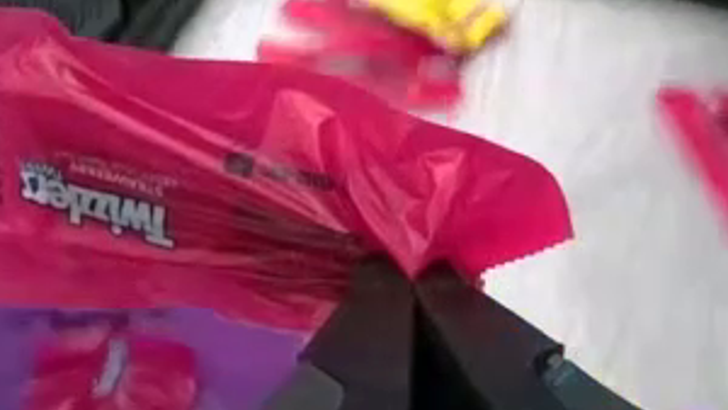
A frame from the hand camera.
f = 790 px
> Depth to pixel 243,100, please. Roughly is fine. Answer in a sentence.
From the lens, pixel 243,100 is about 0.11 m away.
> Compared with pixel 474,71, is pixel 42,238 farther from the camera?
No
> closer one? pixel 552,209 / pixel 282,10
Answer in a sentence.
For pixel 552,209 versus pixel 282,10, closer to the camera is pixel 552,209.
> Work out how far pixel 195,234 is from the camera's viewpoint. Roughly is fine. Answer in a sentence.
The camera sees pixel 195,234 at a depth of 0.12 m.
> Please tell me the depth of pixel 32,350 as seen from the camera. Roughly is fine. Answer in a sentence.
The camera sees pixel 32,350 at a depth of 0.29 m.
